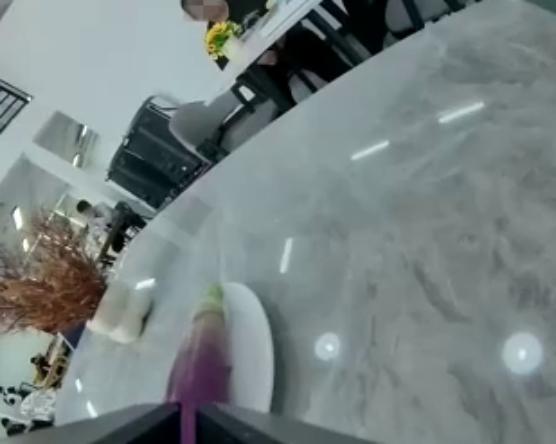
the depth at pixel [272, 88]? (Unit: centimeters) 122.5
Which of pixel [54, 114] and pixel [108, 53] is at the greater distance from the camera? pixel [54, 114]
For this image, determine the depth of pixel [308, 380]. (Unit: centimeters) 15.4
need distance pixel [308, 380] to pixel [87, 385]
(Unit: centimeters) 57.0
